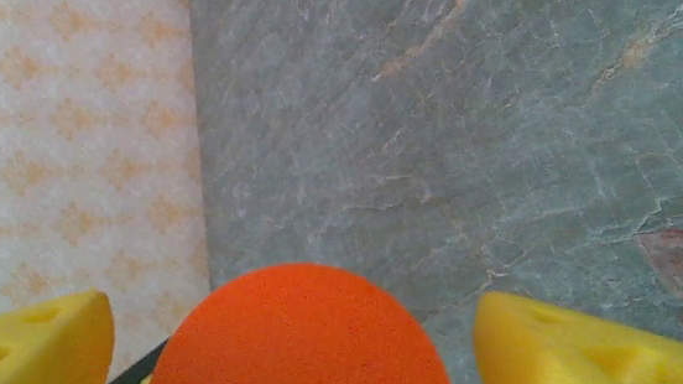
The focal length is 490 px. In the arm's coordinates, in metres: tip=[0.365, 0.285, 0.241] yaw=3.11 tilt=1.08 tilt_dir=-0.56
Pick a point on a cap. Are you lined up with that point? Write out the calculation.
Cap: at (293, 367)
Where the gripper would land, going straight down: (294, 315)
Offset right in the picture ≈ 0.014 m
Offset up in the picture ≈ -0.002 m
Picture right, in the arm's axes = (cos(yaw), sin(yaw)) = (cos(3.11), sin(3.11)) = (-1.000, 0.032)
Picture up, in the arm's axes = (-sin(yaw), cos(yaw)) = (-0.032, -1.000)
Move = offset right · picture right + offset up · picture up = 0.014 · (-1.000, 0.032) + (-0.002) · (-0.032, -1.000) = (-0.014, 0.002) m
Target = tip + move = (0.365, 0.285) + (-0.014, 0.002) = (0.351, 0.287) m
Distance to move = √((-0.014)² + 0.002²) = 0.014 m
Lined up (within 0.02 m)? 0.014 < 0.02, so yes
